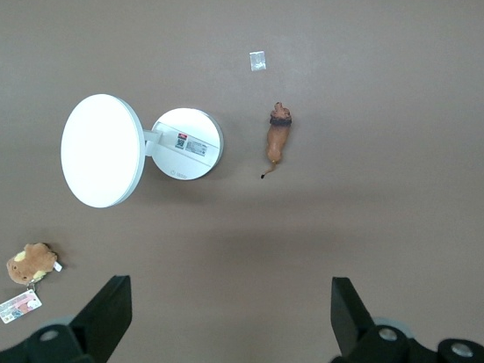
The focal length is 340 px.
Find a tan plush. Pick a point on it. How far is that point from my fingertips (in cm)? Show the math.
Where the fingertips would meet: at (232, 284), depth ≈ 16.4 cm
Tan plush: at (29, 265), depth ≈ 59.0 cm
Forward = object depth − fingertip depth = 59.0 − 16.4 = 42.6 cm
Right of the fingertips ≈ -38.2 cm
Down from the fingertips ≈ 13.0 cm
Straight-line distance = √(forward² + right² + down²) = √(42.6² + (-38.2)² + 13.0²) = 58.7 cm
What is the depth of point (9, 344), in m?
0.645
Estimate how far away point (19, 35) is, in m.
0.582
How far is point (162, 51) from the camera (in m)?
0.569
